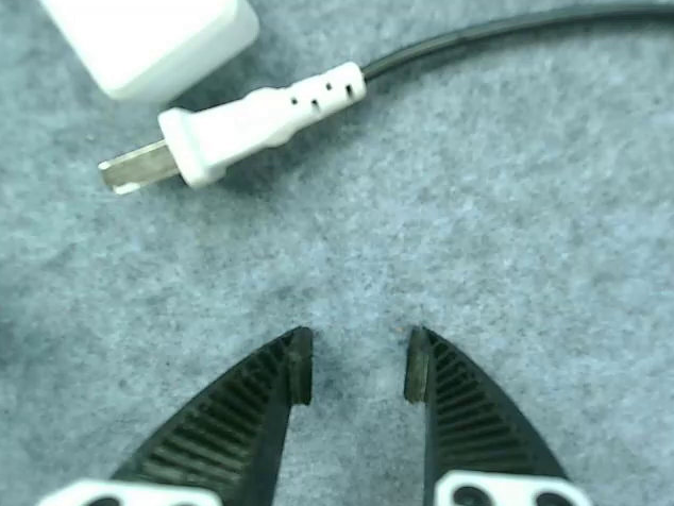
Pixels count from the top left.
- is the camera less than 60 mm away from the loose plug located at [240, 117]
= nope
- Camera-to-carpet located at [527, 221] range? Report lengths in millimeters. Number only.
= 111
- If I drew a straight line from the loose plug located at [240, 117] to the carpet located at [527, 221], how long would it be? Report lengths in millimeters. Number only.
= 68
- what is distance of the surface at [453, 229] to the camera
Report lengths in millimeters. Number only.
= 112
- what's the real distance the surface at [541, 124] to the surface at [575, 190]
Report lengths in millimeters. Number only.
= 17
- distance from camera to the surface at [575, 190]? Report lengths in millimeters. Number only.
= 109
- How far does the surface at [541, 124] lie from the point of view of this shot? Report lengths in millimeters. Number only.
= 105
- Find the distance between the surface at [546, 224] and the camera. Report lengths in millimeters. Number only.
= 111
